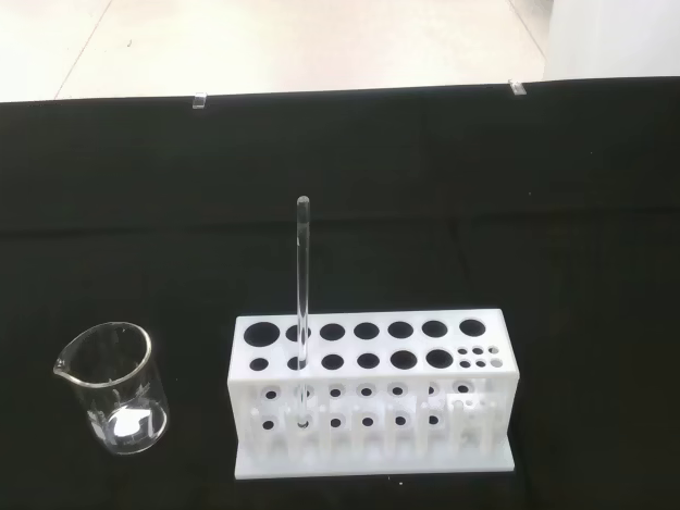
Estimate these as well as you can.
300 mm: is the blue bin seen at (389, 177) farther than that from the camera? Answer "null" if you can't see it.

null

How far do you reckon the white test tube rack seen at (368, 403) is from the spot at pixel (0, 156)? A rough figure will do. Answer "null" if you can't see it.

687 mm.

